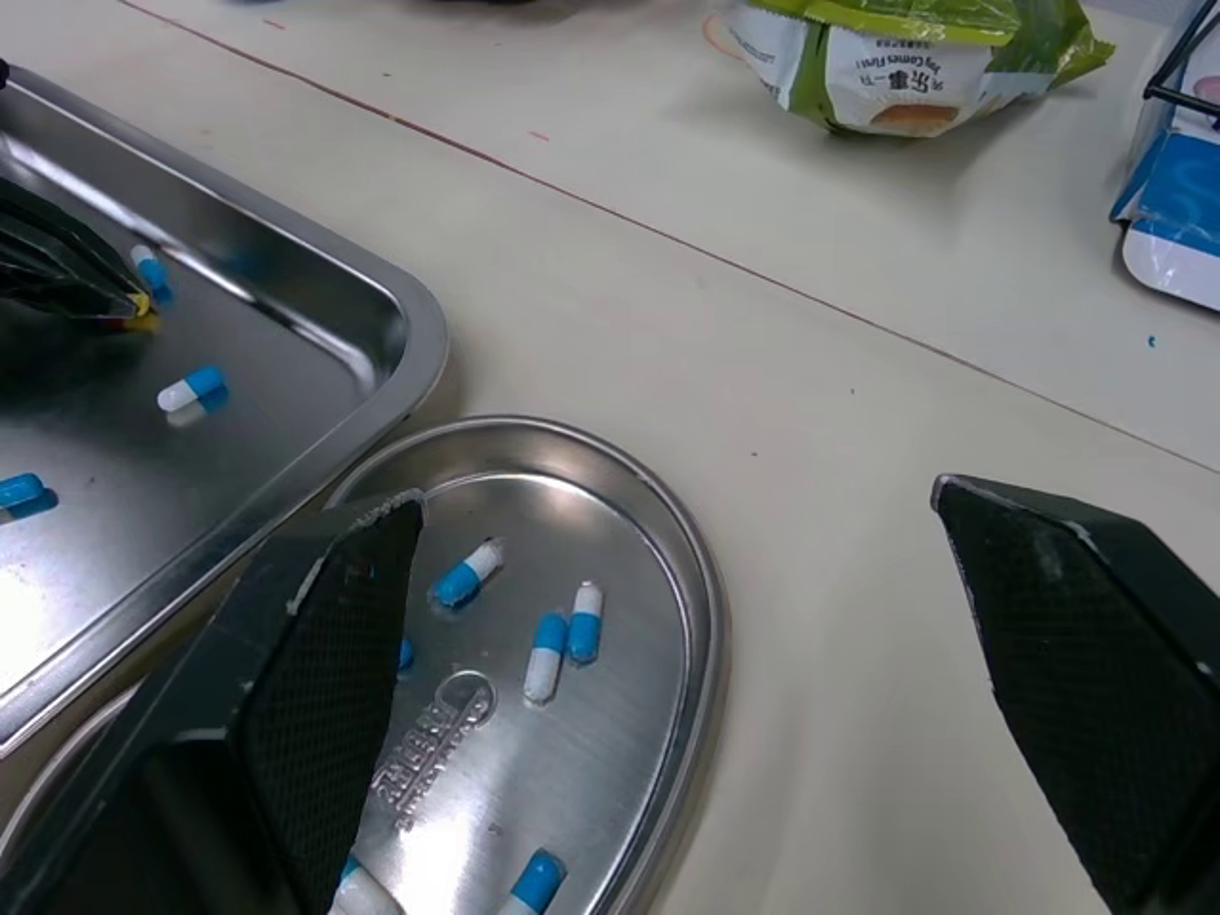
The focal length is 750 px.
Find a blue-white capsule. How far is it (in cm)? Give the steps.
Position in the image: (553, 628)
Opposite edges: (535, 702), (556, 613)
Span in the image = sqrt((556 - 535)**2 + (702 - 613)**2) = 91 px
Real span ~ 2.3 cm
Depth = focal length * real span / span in the image = 750 * 2.3 / 91 = 19.0 cm
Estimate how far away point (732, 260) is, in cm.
29.3
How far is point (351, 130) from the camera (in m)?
0.338
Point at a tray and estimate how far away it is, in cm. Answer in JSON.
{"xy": [328, 342], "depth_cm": 25.4}
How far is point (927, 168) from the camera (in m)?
0.346
